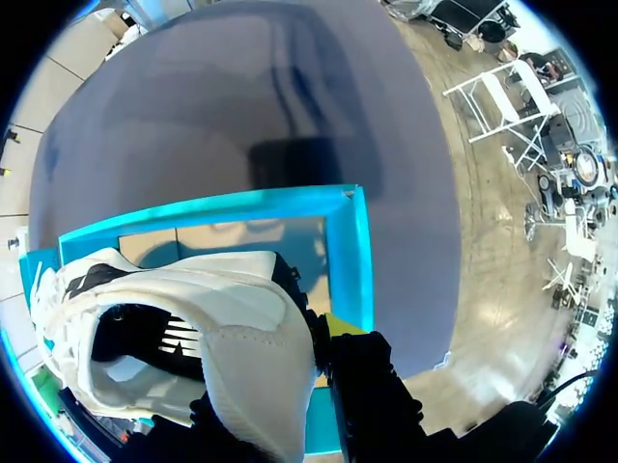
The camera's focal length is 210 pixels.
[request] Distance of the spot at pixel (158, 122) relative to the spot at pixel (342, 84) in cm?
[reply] 32.0
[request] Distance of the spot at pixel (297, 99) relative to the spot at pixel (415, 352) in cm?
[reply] 46.5
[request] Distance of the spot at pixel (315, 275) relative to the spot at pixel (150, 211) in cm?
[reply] 20.6
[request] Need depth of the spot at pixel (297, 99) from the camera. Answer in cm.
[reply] 25.7
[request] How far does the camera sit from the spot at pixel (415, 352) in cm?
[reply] 28.6
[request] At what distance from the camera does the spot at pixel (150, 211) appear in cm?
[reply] 11.9
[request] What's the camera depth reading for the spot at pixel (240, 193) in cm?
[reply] 12.2
